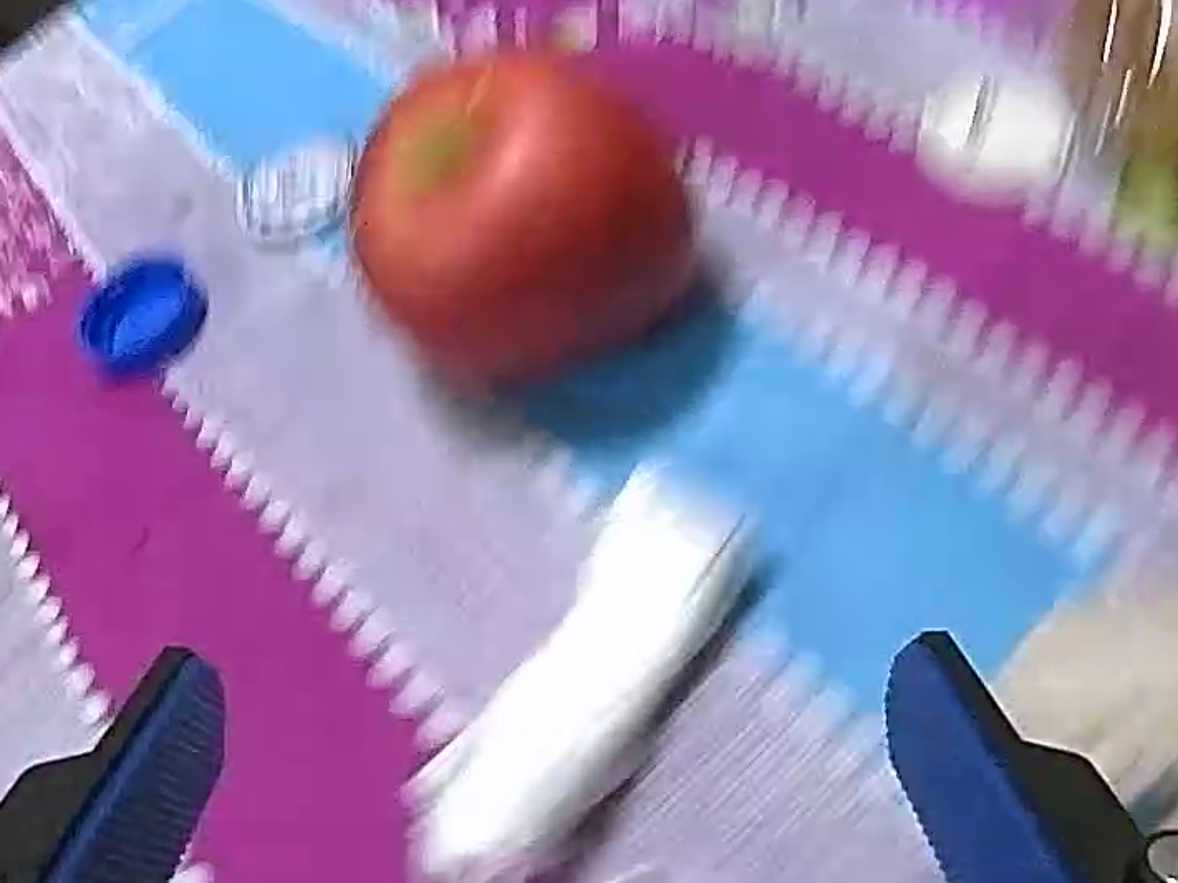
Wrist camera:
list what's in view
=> A red apple, a small round blue cap, a clear round item, a long white object, a blurry white thing at upper right, a patterned cloth and two blue-and-black gripper fingers.
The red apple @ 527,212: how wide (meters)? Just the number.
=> 0.076
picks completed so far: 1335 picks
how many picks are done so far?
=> 1335 picks
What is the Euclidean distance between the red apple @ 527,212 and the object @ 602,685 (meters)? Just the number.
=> 0.094
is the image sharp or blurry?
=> It's blurry, with motion streaks over much of the frame.
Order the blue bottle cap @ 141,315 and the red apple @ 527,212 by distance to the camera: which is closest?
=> red apple
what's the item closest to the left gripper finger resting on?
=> a striped, patterned cloth
